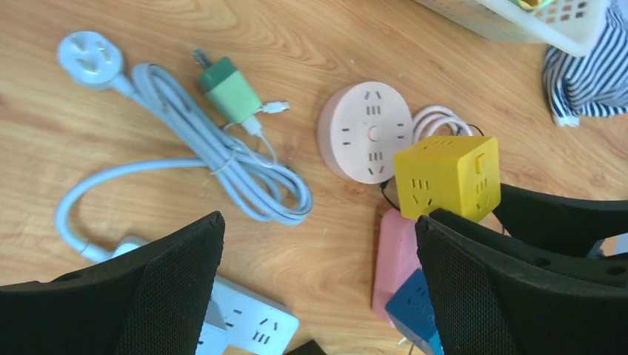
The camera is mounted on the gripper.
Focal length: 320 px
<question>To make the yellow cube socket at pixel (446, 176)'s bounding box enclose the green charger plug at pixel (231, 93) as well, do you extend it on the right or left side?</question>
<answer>Left.</answer>
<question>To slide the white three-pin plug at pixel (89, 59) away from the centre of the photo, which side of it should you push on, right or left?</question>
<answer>Right.</answer>
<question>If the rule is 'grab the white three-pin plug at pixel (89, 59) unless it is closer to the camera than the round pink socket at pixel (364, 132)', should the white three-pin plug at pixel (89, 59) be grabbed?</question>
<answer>No.</answer>
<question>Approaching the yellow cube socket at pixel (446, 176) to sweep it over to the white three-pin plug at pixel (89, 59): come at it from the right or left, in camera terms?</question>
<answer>Right.</answer>
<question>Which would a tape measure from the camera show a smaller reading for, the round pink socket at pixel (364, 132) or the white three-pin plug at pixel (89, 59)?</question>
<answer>The white three-pin plug.</answer>
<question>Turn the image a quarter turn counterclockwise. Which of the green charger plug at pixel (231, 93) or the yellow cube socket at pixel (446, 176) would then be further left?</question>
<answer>The green charger plug.</answer>
